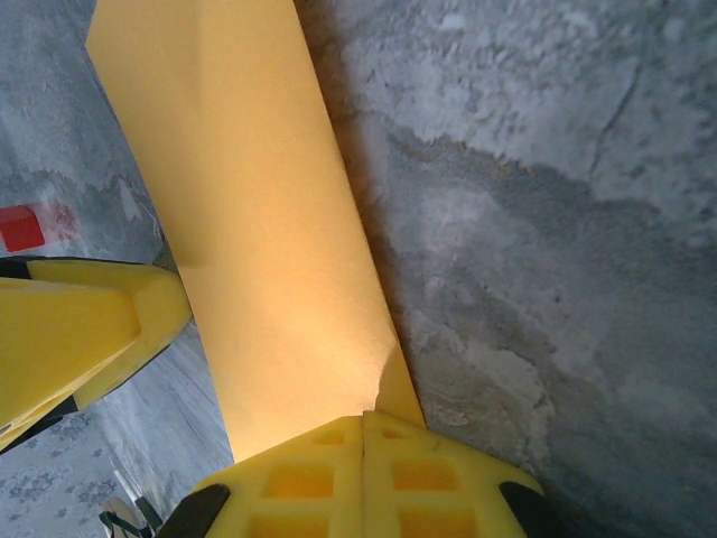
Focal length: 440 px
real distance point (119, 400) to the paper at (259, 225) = 14.7 inches.
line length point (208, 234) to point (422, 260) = 2.9 inches.
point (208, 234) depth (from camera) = 4.7 inches.
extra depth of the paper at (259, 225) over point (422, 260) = 1.1 inches.
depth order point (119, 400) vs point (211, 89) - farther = Point (119, 400).
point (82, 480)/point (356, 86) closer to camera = Point (356, 86).
